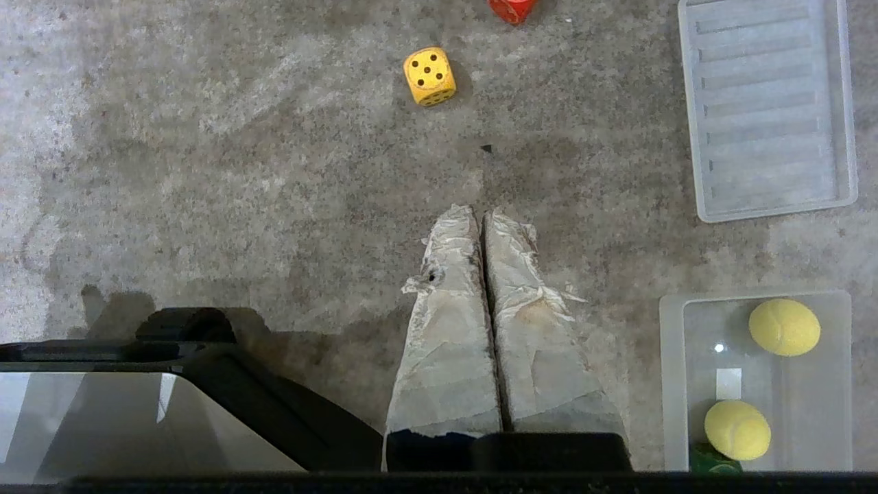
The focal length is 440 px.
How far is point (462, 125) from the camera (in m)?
0.548
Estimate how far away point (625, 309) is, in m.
0.552
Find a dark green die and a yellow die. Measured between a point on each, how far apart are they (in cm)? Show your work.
Dark green die: pixel (714, 460), depth ~ 51.7 cm
Yellow die: pixel (429, 76), depth ~ 49.8 cm
Offset across the image ~ 55.9 cm
Depth offset = 51.7 - 49.8 = 1.9 cm
Straight-line distance = sqrt(offset across the image**2 + depth offset**2) = sqrt(55.9**2 + 1.9**2) = 55.9 cm
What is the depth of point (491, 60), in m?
0.540
